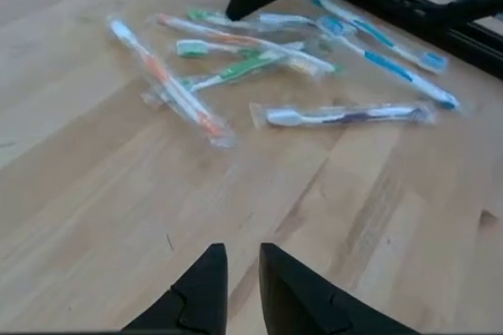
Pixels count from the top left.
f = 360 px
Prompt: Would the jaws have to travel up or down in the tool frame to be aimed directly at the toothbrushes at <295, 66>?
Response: up

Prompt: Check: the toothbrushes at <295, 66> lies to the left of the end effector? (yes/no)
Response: no

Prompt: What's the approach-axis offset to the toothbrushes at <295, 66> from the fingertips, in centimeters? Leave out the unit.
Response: 32.0

